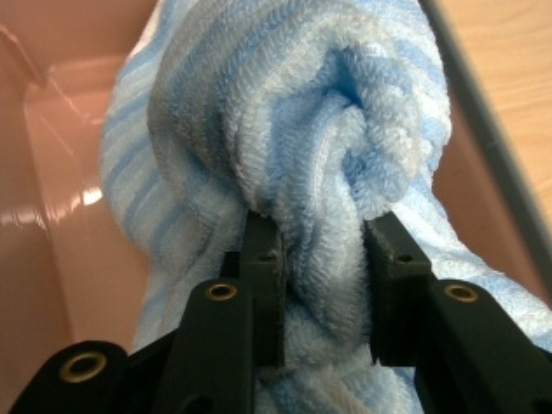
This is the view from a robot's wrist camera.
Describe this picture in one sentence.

A black two-fingered gripper holds a bunched-up blue and white striped towel over a pinkish-brown container, with a light wooden surface at the upper right.

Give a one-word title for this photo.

Towel

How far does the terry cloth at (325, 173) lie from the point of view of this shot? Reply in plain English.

The depth of the terry cloth at (325, 173) is 0.083 m.

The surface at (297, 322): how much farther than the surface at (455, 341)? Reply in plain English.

Relative to the camera, the surface at (297, 322) is deeper than the surface at (455, 341) by 0.026 m.

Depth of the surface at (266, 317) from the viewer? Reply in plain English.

Relative to the camera, the surface at (266, 317) sits at a depth of 0.075 m.

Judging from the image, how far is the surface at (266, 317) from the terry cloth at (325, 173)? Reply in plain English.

The Euclidean distance from the surface at (266, 317) to the terry cloth at (325, 173) measures 0.033 m.

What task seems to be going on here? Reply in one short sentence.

A gripper is picking up or putting down a striped cloth.

